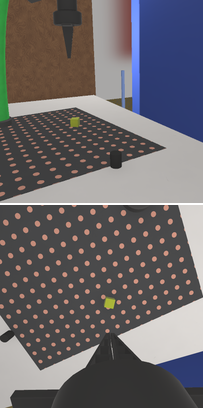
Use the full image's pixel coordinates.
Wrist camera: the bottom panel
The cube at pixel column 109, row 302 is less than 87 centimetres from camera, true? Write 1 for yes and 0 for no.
1
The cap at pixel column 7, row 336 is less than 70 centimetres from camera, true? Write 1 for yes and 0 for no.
1
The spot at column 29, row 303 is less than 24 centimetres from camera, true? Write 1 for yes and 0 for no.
0
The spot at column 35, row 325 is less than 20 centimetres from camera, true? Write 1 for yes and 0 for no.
0
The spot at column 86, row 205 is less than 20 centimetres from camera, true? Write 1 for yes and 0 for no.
0
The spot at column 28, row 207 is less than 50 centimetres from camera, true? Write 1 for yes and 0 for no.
1
